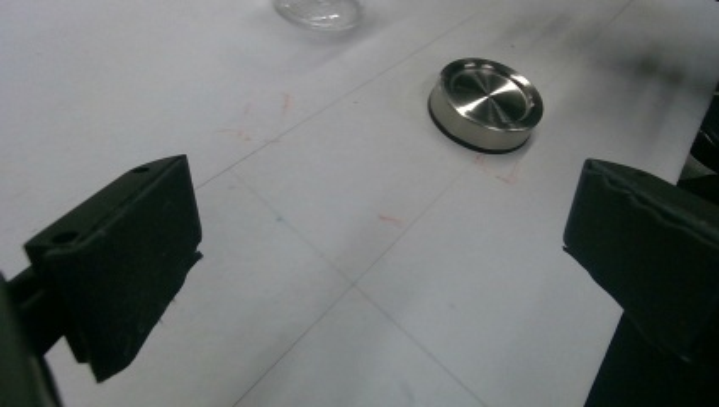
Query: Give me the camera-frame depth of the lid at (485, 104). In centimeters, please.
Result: ~23.4 cm.
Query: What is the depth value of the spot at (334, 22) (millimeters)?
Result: ~292 mm.
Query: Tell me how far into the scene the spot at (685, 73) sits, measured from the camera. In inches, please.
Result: ~12.9 in.
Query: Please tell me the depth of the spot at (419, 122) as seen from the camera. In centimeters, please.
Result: ~24.0 cm.
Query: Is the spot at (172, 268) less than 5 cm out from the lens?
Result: No.
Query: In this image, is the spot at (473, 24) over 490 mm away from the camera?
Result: No.
